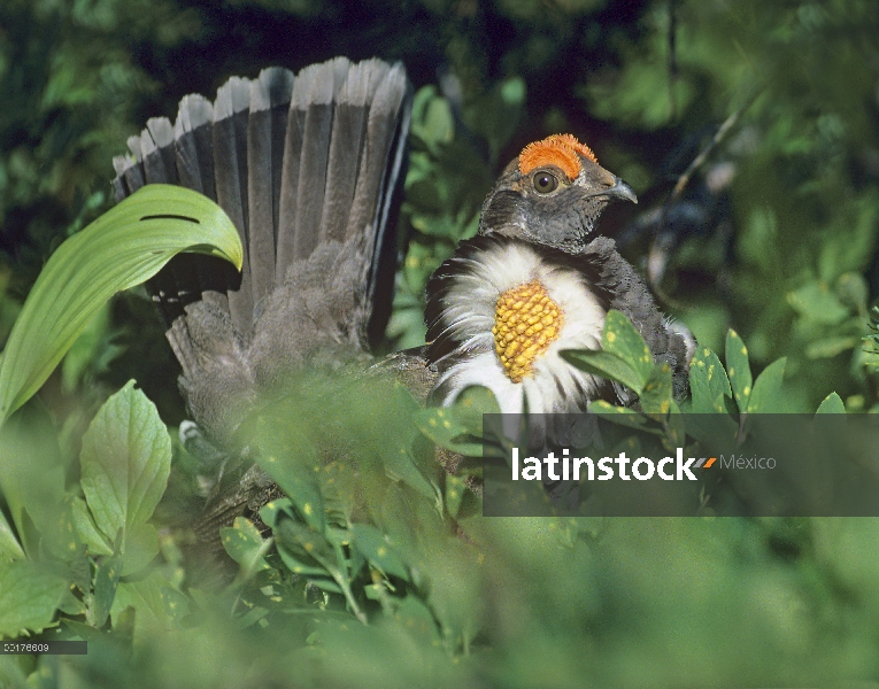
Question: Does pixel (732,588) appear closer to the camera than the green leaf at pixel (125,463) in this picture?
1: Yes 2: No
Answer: 1

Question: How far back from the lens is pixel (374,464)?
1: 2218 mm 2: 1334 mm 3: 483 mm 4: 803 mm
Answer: 3

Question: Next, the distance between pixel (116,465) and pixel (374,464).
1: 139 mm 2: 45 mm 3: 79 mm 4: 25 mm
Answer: 1

